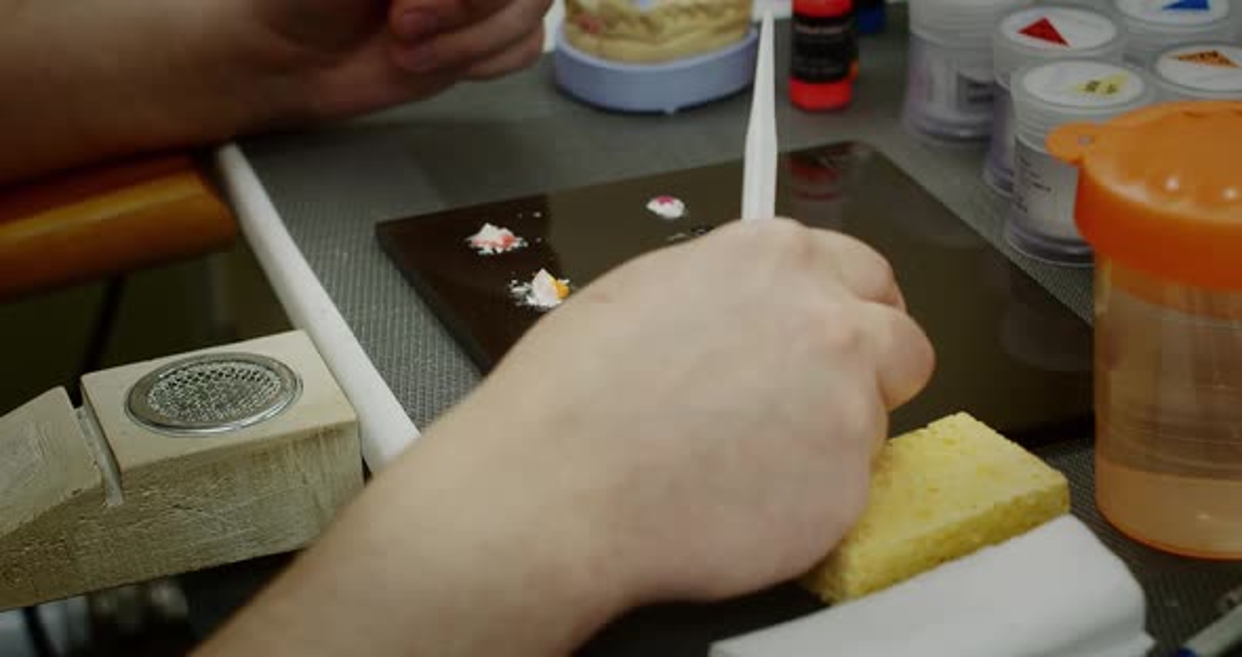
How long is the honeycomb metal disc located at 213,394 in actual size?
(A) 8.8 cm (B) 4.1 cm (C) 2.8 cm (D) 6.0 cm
B
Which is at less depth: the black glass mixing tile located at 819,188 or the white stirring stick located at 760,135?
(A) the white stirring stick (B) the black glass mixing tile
A
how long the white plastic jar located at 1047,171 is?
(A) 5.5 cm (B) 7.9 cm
A
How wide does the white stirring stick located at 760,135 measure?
0.7 cm
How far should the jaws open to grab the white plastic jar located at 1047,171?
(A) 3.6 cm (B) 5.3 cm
A
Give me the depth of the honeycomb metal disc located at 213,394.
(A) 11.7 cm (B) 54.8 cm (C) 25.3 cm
B
